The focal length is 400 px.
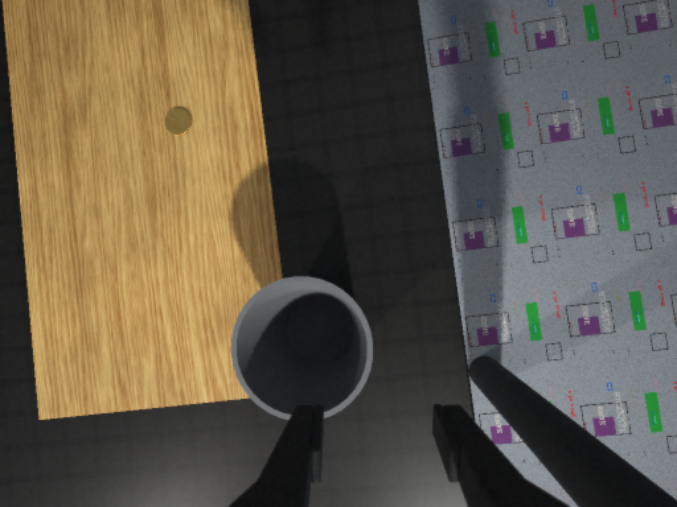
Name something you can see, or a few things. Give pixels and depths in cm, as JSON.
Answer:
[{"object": "cup", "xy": [302, 346], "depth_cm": 28.3}, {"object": "coin", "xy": [179, 122], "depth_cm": 30.1}]

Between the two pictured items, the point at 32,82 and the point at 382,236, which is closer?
the point at 382,236

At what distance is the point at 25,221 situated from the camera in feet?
1.03

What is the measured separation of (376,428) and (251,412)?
0.09 meters

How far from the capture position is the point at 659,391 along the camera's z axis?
1.11 m

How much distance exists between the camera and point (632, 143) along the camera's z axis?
1.15 meters

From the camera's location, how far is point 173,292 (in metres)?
0.30

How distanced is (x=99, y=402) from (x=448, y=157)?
1.10m

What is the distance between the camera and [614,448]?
44.01 inches

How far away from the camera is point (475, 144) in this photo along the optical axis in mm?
1191

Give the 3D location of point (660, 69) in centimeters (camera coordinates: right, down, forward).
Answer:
(92.1, -52.8, 114.8)

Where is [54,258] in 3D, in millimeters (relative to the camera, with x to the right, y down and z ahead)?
(-218, 4, 309)

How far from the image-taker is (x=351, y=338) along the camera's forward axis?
0.28 m

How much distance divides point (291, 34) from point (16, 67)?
22.3 centimetres

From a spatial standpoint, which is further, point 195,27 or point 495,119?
point 495,119

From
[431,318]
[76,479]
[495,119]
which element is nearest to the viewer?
[431,318]

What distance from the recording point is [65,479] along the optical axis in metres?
0.30

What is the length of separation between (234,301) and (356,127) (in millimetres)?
155
